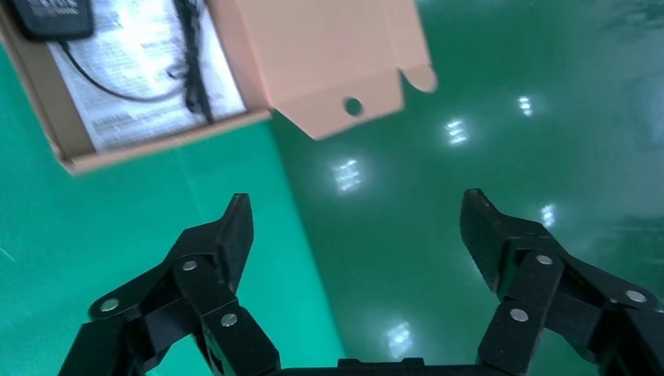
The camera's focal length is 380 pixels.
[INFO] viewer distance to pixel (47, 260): 31.5cm
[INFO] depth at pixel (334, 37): 42.4cm
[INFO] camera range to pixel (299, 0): 39.9cm
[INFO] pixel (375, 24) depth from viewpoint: 45.7cm
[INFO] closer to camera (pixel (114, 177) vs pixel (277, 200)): pixel (114, 177)
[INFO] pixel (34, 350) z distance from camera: 30.8cm
